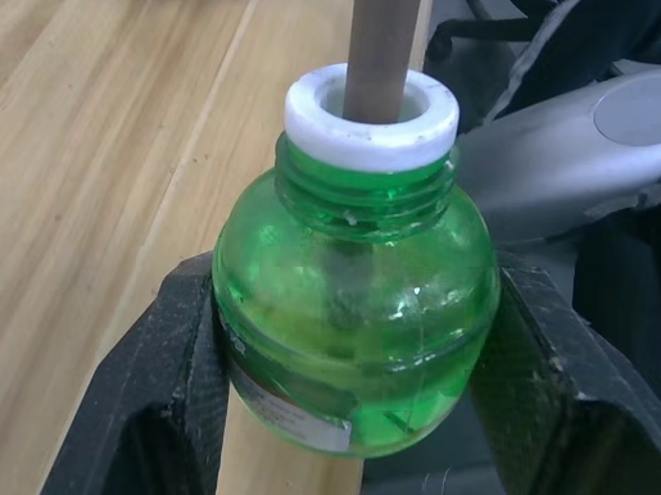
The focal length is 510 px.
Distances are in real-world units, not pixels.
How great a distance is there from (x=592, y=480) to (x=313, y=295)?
0.04 metres

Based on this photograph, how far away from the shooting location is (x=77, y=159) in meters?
0.19

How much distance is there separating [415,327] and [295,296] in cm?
1.6

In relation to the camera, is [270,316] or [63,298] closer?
[270,316]

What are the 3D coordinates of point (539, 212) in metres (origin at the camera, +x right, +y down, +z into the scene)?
(0.142, -0.024, 0.353)

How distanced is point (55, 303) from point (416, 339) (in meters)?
0.14

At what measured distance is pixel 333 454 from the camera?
3.02 inches

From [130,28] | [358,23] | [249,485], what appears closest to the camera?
[358,23]

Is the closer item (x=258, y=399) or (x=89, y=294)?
(x=258, y=399)

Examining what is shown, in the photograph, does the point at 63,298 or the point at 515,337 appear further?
the point at 63,298

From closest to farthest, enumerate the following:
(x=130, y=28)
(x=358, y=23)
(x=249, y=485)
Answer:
(x=358, y=23) → (x=249, y=485) → (x=130, y=28)

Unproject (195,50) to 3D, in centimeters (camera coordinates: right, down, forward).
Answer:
(-6.2, -9.1, 22.8)

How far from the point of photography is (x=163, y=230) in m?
0.19

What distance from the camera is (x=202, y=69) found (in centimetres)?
22.4

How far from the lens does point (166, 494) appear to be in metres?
0.06

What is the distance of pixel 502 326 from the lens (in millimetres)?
76

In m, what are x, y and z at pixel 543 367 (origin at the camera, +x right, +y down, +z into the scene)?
(0.026, 0.015, 0.065)

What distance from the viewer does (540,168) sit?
347 mm

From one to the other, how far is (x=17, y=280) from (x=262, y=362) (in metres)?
0.13

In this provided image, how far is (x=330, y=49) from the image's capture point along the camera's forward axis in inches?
10.00

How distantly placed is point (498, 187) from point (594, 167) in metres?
0.06

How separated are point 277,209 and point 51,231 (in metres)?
0.14

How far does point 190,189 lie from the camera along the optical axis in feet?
0.65
